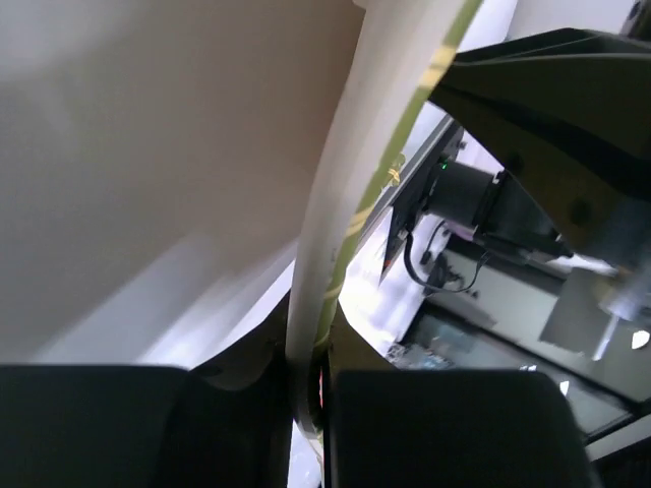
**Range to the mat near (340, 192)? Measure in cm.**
6.3 cm

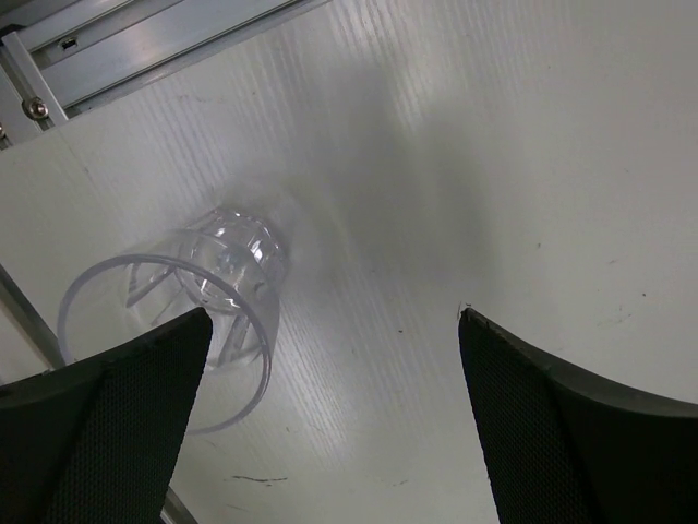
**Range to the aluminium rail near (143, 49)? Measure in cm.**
20.5 cm

